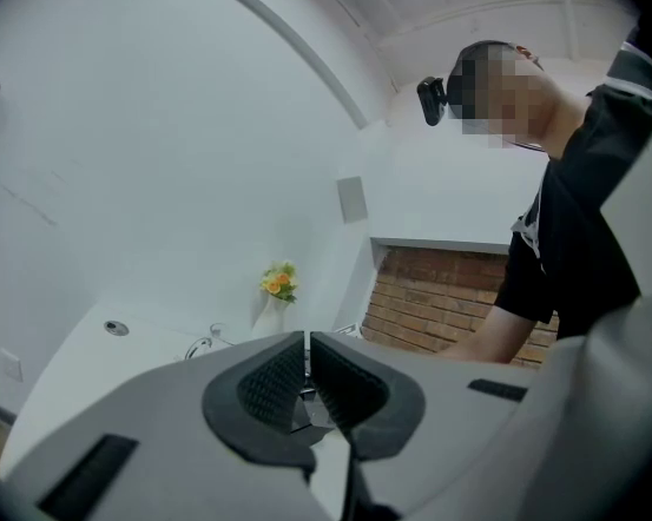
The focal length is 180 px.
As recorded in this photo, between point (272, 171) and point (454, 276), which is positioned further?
point (454, 276)

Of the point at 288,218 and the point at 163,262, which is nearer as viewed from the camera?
the point at 163,262

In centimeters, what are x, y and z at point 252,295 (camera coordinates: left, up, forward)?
(25.0, -12.3, 57.9)

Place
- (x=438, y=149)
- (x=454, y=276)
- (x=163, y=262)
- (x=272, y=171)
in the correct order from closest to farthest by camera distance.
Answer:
1. (x=163, y=262)
2. (x=272, y=171)
3. (x=454, y=276)
4. (x=438, y=149)

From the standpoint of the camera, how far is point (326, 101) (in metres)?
0.711

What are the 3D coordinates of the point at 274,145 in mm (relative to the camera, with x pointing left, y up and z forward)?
(186, 426, 565)

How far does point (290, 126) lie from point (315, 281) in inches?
26.03

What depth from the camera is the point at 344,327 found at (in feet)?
2.471

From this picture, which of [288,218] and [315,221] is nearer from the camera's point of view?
[288,218]

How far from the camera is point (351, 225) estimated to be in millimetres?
843

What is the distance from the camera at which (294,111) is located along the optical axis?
1.962 feet

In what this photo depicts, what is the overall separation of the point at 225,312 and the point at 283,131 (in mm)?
700

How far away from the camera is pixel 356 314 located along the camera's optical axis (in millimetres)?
806

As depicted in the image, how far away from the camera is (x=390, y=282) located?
2.682ft

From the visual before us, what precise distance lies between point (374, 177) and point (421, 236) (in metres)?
0.364

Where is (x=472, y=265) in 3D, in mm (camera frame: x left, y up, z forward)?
(-596, -28, 628)

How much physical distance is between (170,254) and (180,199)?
6.13 inches

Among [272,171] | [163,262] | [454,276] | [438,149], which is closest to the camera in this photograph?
[163,262]

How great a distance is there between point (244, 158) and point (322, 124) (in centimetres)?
45.6

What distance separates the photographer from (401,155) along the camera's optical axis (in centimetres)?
88.4

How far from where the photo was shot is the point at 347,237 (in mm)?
829

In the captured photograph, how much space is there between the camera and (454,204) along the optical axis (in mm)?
638

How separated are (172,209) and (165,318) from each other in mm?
314
